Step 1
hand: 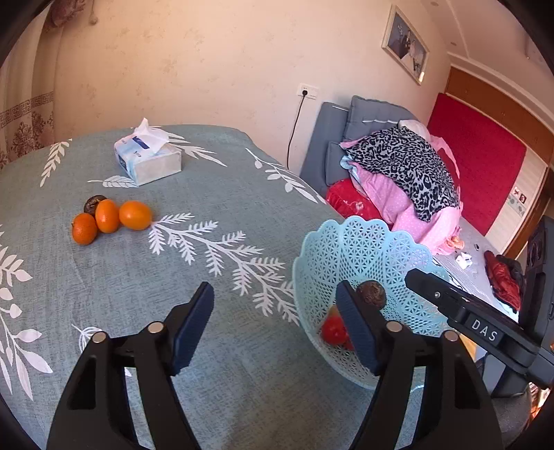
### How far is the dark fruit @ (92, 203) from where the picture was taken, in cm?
20.6cm

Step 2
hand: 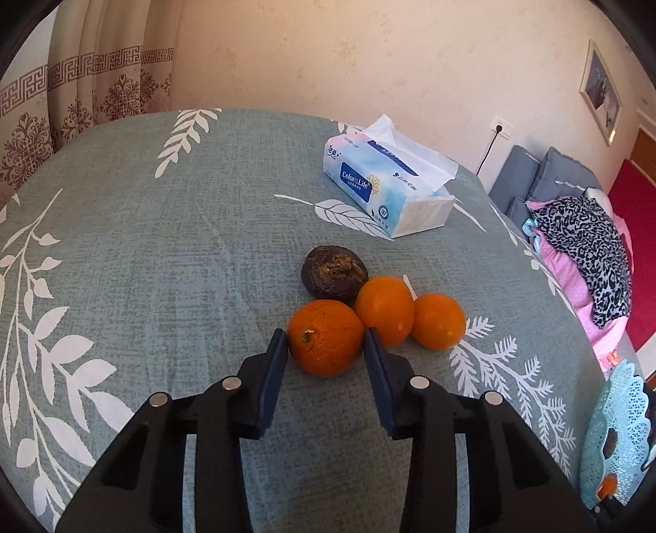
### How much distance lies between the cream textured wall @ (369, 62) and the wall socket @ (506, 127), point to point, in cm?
86.5cm

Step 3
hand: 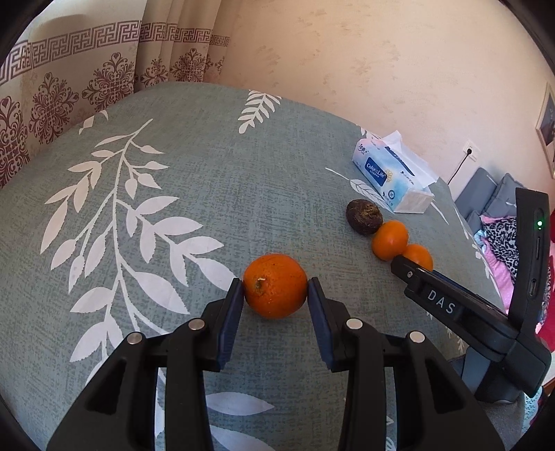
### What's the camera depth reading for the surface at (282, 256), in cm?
12.5cm

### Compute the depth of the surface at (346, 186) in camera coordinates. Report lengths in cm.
26.3cm

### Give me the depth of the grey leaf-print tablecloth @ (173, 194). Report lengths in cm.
17.4cm

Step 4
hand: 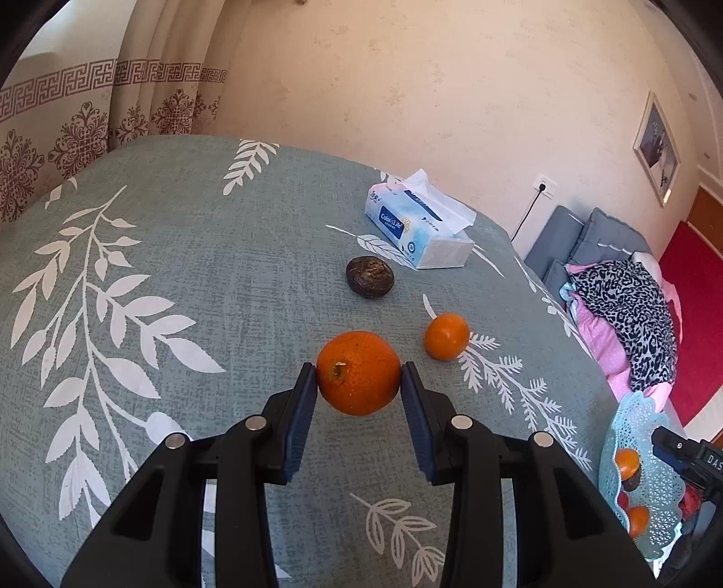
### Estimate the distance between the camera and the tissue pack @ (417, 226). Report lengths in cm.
29.0cm

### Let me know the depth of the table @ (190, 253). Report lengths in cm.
20.1cm

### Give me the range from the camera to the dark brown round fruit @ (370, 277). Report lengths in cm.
23.0cm

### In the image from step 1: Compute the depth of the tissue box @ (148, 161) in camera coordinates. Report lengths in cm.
28.3cm

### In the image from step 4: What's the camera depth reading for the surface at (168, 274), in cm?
17.8cm

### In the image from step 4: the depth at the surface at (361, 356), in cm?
11.4cm

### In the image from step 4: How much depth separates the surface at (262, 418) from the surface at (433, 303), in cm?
19.2cm

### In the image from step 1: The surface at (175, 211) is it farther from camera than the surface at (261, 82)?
no

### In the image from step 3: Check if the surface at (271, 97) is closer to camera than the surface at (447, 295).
no

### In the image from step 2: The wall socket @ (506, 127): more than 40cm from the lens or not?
yes

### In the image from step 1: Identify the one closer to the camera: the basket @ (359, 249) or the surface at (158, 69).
the basket @ (359, 249)

